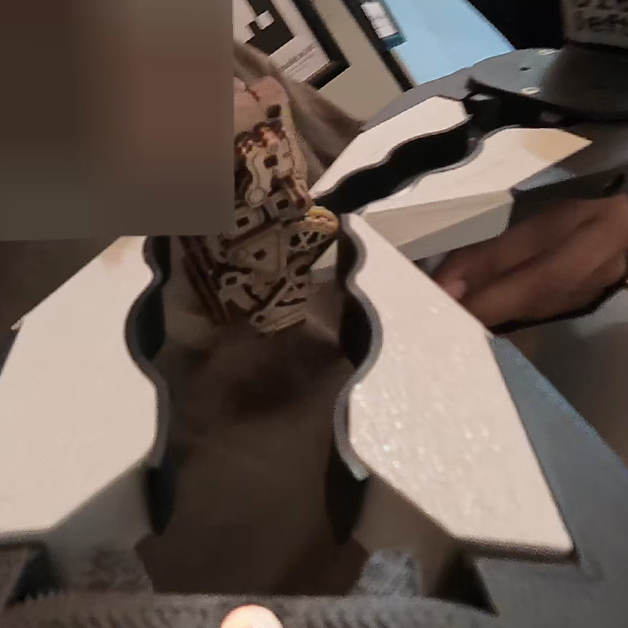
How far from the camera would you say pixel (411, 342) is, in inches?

3.7 inches

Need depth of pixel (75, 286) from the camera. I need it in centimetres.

9.9 centimetres

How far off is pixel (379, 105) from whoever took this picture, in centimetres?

97.4 centimetres

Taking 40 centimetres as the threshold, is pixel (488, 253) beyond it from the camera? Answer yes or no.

no

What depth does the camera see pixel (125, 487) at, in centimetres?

6.8 centimetres

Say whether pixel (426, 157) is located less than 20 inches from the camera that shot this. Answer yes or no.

yes

